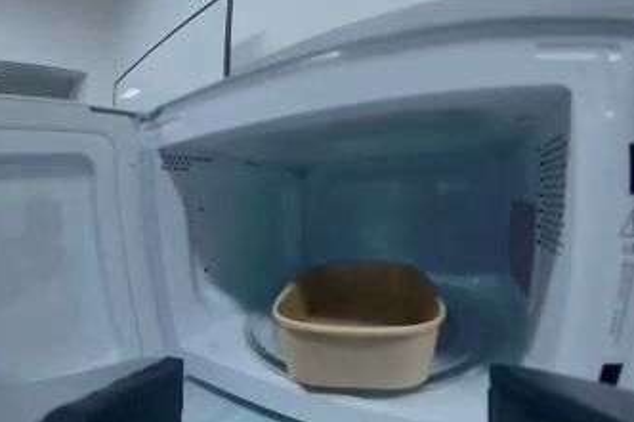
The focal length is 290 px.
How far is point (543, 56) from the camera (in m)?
0.100
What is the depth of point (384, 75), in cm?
13.3
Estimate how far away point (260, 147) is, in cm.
25.2
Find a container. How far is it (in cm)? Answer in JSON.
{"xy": [354, 348], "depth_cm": 16.0}
